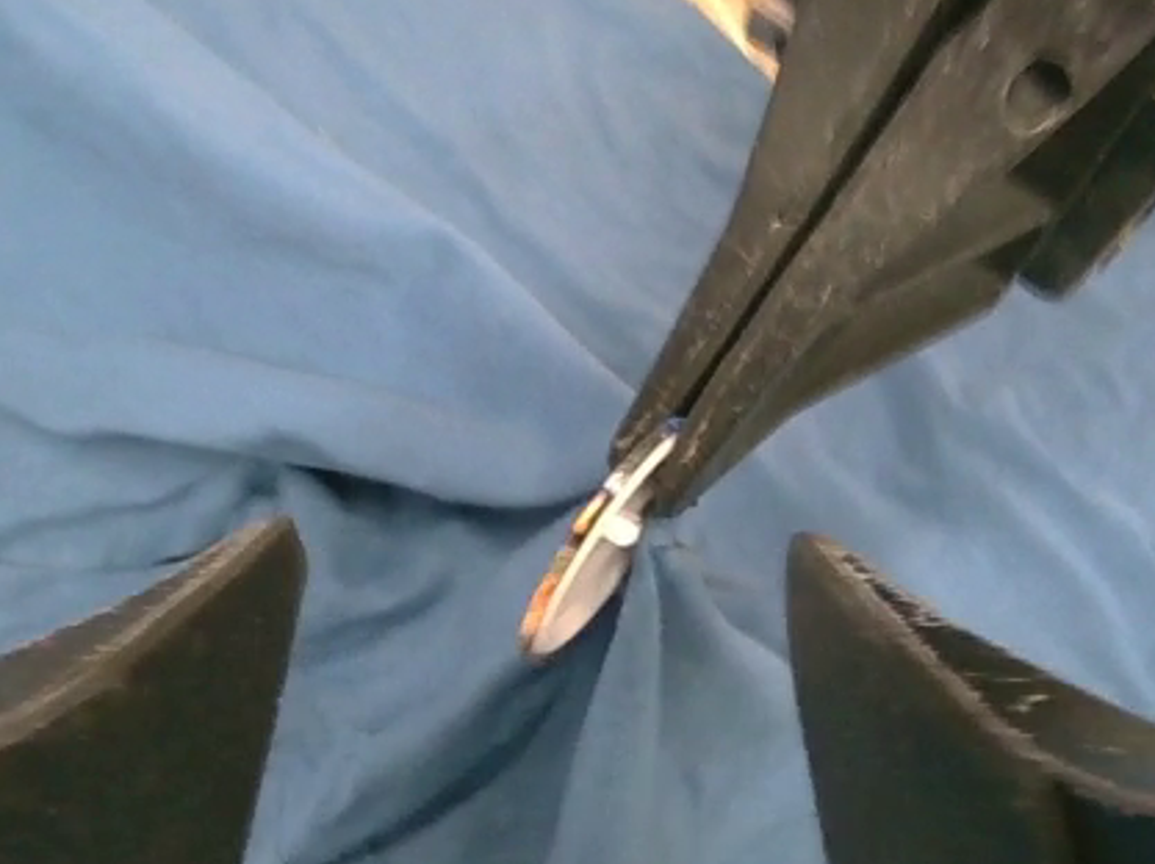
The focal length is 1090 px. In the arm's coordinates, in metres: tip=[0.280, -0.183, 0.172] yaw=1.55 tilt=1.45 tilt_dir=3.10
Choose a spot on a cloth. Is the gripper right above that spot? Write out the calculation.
Cloth: at (209, 156)
Where the gripper would land: (514, 615)
Gap right in the picture ≈ -0.093 m
Gap up in the picture ≈ 0.198 m
Picture right, in the arm's axes = (cos(yaw), sin(yaw)) = (cos(1.55), sin(1.55)) = (0.021, 1.000)
Picture up, in the arm's axes = (-sin(yaw), cos(yaw)) = (-1.000, 0.021)
Move = gap right · picture right + gap up · picture up = -0.093 · (0.021, 1.000) + 0.198 · (-1.000, 0.021) = (-0.200, -0.089) m
Goal = tip + move = (0.280, -0.183) + (-0.200, -0.089) = (0.080, -0.272) m
Length of the move = √((-0.200)² + (-0.089)²) = 0.219 m
Lined up (within 0.02 m)? 0.219 ≥ 0.02, so no
